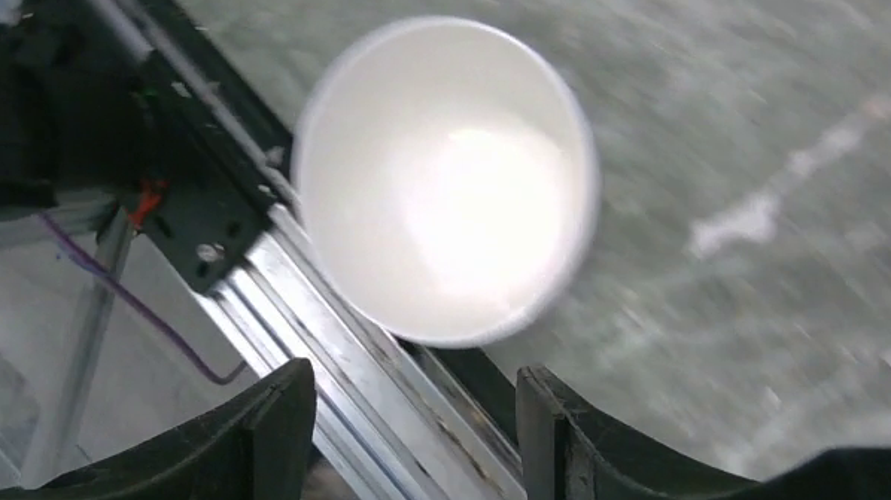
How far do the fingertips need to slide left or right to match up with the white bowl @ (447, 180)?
0.7 cm right
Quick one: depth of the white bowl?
24.9 cm
